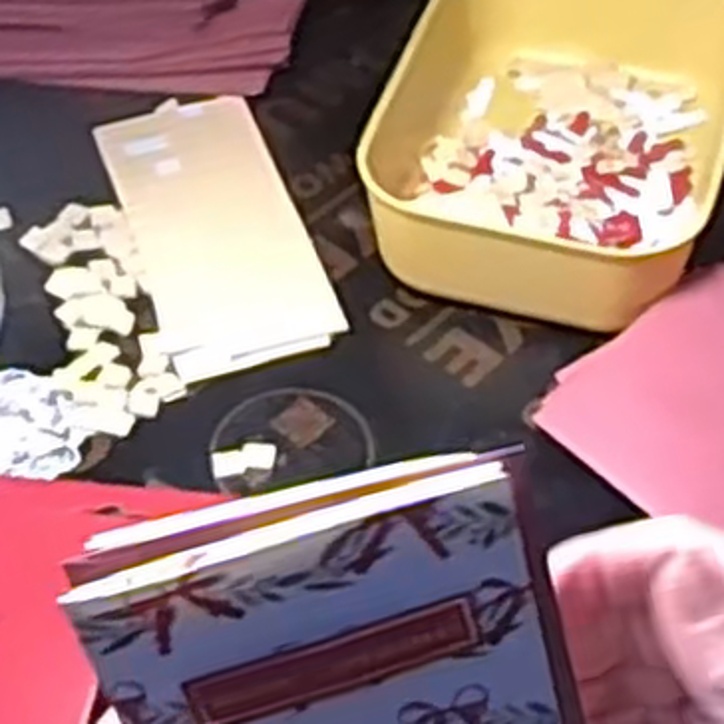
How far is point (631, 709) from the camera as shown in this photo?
34.2 cm

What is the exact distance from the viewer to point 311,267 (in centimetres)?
58.3

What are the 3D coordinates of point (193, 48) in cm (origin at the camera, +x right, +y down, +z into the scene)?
(-8.0, -14.8, 66.7)

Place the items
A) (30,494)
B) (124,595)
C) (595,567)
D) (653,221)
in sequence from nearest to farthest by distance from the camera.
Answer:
1. (124,595)
2. (595,567)
3. (30,494)
4. (653,221)

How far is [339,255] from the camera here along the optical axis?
58.8 cm

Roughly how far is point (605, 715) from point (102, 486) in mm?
233

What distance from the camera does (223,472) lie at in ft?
1.689

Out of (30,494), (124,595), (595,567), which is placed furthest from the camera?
(30,494)

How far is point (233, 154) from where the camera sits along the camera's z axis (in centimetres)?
63.2

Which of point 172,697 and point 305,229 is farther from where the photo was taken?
point 305,229

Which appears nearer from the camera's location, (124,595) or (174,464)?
(124,595)

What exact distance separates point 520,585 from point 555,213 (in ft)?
1.136

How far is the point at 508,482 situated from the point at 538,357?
0.307m

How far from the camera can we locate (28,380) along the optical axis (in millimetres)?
548

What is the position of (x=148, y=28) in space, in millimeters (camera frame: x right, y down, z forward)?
(-105, -163, 689)

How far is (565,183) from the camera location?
1.959 feet

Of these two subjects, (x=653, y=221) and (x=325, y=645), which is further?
(x=653, y=221)

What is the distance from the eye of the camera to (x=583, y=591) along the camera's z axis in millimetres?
316

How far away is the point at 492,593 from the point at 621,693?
0.100m

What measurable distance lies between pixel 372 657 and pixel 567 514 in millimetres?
240

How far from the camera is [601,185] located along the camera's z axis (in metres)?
0.599

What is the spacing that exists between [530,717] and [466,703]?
14mm

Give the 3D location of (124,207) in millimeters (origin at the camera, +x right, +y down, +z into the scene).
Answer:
(-105, -67, 609)
